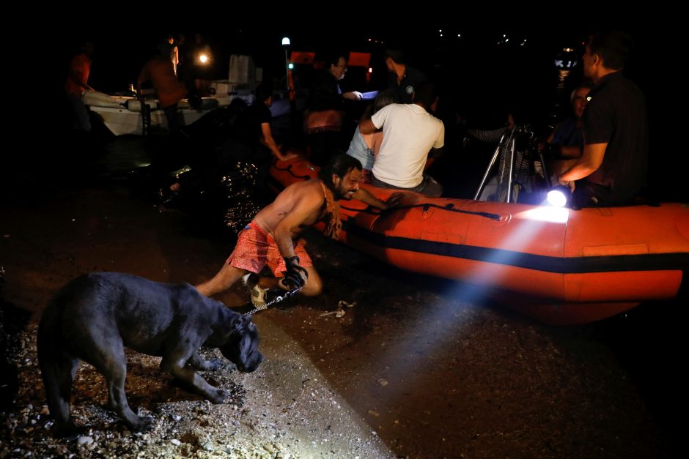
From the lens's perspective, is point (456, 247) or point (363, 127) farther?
point (363, 127)

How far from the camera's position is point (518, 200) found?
532 centimetres

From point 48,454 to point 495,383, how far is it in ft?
8.98

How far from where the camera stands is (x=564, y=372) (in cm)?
371

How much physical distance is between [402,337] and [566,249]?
4.67 feet

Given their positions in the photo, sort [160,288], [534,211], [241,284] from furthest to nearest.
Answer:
1. [241,284]
2. [534,211]
3. [160,288]

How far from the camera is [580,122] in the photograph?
5.04m

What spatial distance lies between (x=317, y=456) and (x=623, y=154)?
320cm

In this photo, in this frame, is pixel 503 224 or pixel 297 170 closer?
pixel 503 224

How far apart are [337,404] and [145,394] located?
119 centimetres

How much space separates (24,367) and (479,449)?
113 inches

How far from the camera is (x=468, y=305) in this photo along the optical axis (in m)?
4.61

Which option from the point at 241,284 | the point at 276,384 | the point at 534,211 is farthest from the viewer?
the point at 241,284

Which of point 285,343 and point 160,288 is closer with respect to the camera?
point 160,288

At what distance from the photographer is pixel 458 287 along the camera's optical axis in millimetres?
4934

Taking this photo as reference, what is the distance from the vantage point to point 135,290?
255 centimetres

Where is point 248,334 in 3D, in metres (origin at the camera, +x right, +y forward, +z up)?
(-0.56, 2.98, -0.62)

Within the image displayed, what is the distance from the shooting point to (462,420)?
3.21m

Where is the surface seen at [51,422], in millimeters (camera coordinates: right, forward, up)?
(-1579, 2727, -1040)

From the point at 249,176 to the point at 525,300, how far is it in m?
4.89

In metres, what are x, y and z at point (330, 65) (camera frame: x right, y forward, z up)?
(-0.19, 6.93, 2.25)

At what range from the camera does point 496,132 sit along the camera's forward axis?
551 centimetres

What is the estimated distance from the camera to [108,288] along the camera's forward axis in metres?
2.46
